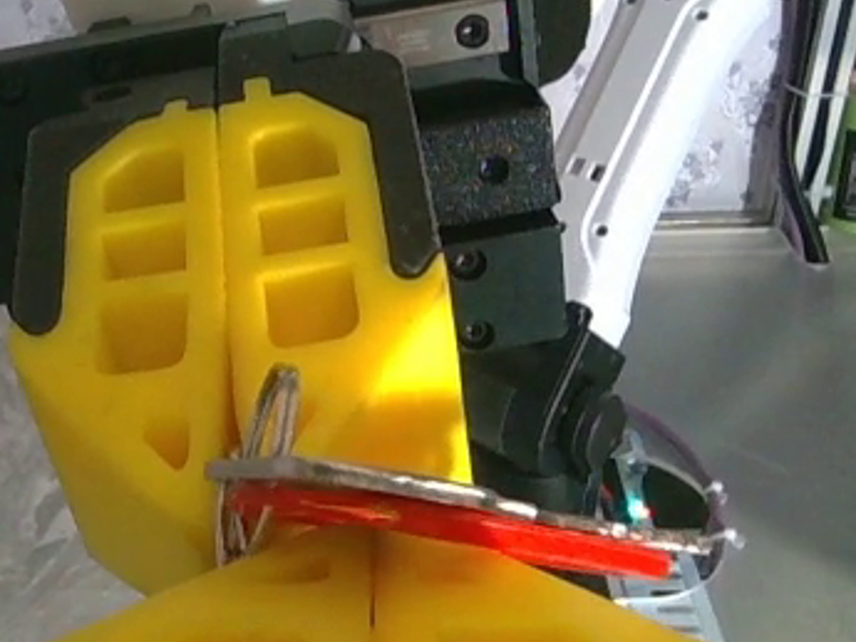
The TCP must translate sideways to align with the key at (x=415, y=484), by 0.4 centimetres right.
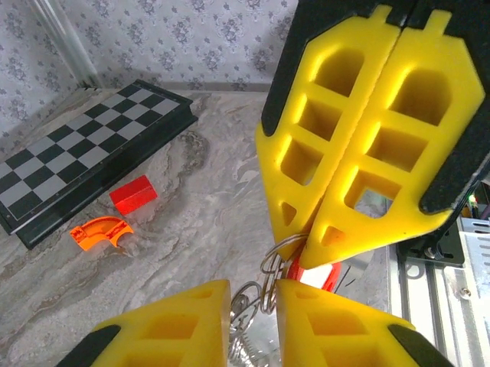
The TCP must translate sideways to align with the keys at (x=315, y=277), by 2.1 centimetres right.
